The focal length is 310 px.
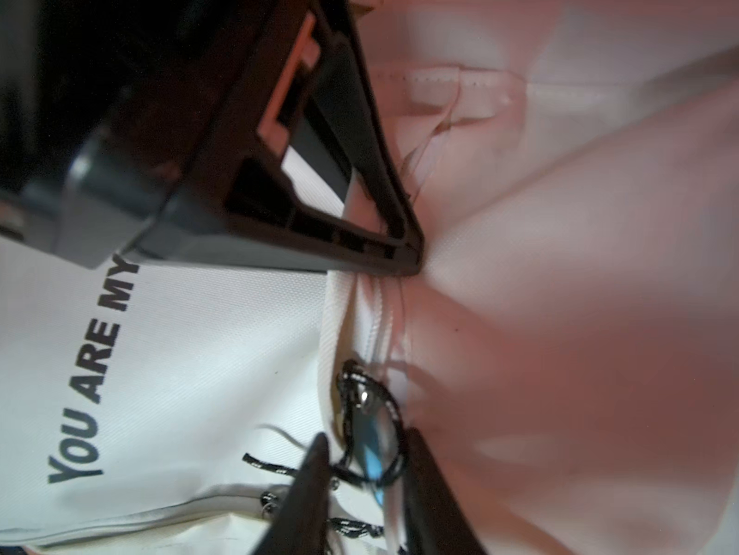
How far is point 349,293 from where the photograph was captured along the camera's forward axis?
3.87 inches

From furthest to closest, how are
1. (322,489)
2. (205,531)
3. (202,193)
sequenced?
1. (205,531)
2. (322,489)
3. (202,193)

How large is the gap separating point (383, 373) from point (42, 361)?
16.0 centimetres

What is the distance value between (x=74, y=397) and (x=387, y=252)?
0.522 feet

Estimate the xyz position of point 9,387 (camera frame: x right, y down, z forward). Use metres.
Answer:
(-0.170, 0.049, 0.146)

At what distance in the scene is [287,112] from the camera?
0.067 meters

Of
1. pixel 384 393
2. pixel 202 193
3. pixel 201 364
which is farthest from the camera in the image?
pixel 201 364

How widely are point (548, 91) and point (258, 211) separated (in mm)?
104

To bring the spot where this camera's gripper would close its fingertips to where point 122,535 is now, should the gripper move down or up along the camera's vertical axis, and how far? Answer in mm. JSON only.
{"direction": "down", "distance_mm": 84}

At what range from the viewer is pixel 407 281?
118 millimetres

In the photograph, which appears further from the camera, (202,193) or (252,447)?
(252,447)

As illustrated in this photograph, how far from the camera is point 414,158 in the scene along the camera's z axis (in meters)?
0.116

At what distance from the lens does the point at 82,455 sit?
0.149m

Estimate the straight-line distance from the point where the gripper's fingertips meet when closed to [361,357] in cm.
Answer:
2.5

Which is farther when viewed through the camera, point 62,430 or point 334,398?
point 62,430

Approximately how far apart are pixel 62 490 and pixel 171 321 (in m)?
0.112

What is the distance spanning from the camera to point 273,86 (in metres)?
0.061

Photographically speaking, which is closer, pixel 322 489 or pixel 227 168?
pixel 227 168

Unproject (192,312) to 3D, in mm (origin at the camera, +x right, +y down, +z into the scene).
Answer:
(-76, 14, 132)

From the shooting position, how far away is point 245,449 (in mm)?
147

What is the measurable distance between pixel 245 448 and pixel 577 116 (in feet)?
0.601

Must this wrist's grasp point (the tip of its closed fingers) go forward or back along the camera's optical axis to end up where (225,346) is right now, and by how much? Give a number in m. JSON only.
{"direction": "forward", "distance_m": 0.036}

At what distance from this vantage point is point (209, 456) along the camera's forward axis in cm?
14.8

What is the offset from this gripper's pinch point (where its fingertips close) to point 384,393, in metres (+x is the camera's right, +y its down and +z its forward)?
(0.004, -0.015, 0.001)

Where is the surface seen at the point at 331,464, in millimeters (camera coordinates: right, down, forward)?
(-11, 51, 93)

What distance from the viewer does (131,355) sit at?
0.138 meters

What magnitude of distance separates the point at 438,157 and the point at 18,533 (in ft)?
0.965
